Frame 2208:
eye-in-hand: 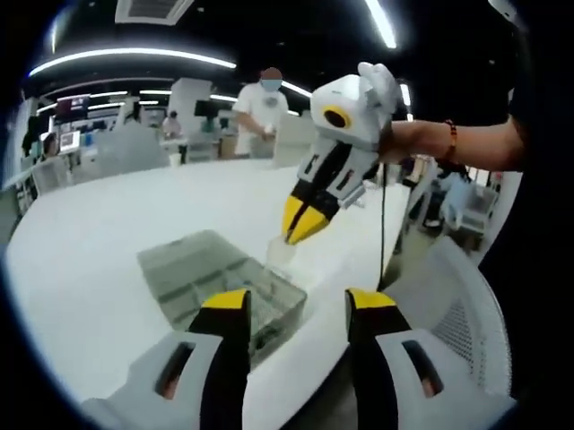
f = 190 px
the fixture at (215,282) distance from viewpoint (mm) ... 243
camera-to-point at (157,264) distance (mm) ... 253
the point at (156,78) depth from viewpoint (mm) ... 2969
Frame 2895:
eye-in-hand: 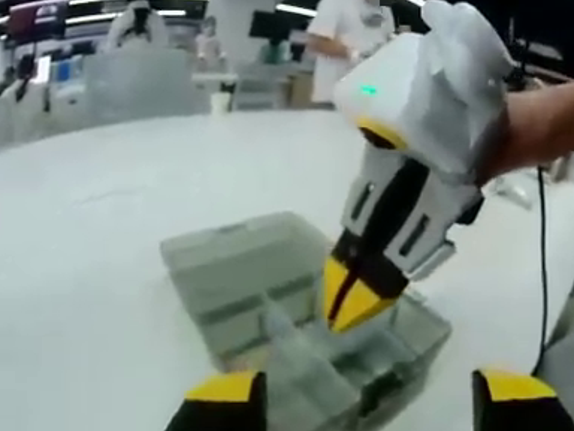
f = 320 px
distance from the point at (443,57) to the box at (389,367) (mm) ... 181
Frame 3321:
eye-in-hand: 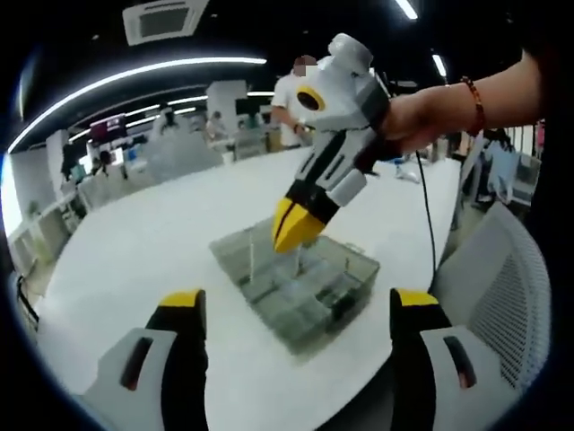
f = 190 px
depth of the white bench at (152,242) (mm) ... 388
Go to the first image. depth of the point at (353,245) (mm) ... 455
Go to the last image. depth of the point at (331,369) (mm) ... 154
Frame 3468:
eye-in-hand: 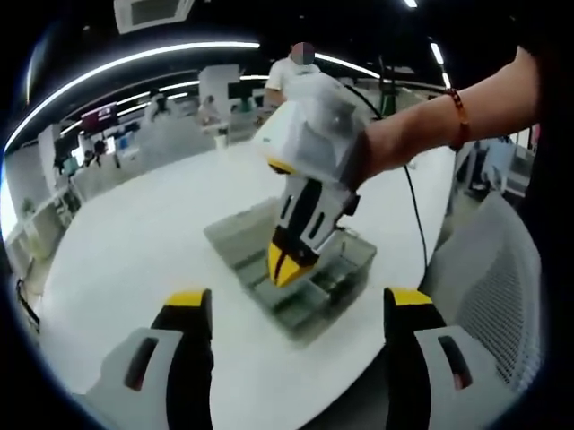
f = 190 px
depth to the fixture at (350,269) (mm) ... 218
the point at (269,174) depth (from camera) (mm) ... 625
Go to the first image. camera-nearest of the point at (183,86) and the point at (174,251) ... point at (174,251)
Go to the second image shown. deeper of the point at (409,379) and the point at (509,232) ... point at (509,232)
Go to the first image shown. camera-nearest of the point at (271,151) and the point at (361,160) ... point at (361,160)
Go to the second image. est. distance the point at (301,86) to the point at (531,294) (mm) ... 4158
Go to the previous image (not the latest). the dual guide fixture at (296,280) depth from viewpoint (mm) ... 232
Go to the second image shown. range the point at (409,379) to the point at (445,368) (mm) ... 53
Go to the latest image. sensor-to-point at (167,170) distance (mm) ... 803
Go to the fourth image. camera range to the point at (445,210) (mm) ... 397
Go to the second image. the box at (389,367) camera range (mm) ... 182
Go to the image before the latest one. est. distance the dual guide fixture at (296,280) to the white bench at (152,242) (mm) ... 401
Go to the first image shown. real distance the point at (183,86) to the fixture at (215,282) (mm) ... 5244
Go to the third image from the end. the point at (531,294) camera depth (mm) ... 320
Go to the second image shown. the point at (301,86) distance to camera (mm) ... 4045
